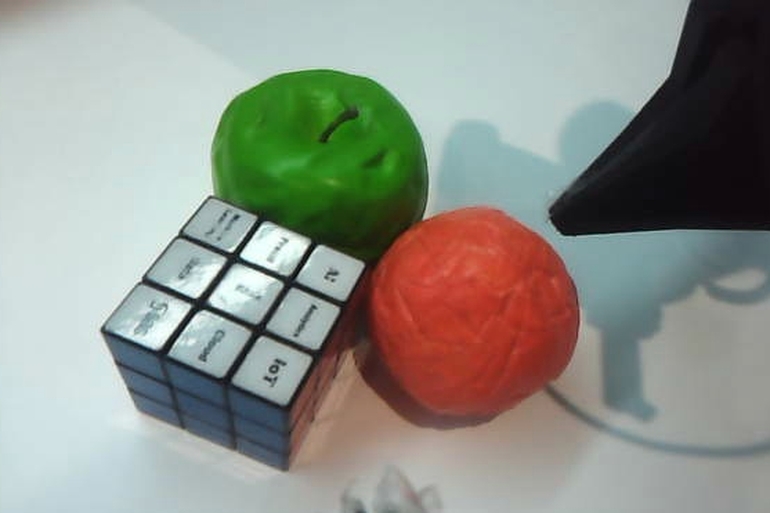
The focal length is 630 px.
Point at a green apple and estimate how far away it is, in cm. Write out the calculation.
Location: (318, 152)
Opposite edges: (227, 108), (426, 196)
Size in pixels = sqrt((426 - 227)^2 + (196 - 108)^2) = 218 px
Physical size ≈ 7.5 cm
Distance = focal length * physical size / size in pixels = 630 * 7.5 / 218 = 21.7 cm
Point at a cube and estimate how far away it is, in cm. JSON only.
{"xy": [230, 342], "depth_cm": 17.4}
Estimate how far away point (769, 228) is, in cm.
19.0
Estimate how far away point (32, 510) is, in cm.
19.4
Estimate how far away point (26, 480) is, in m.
0.198
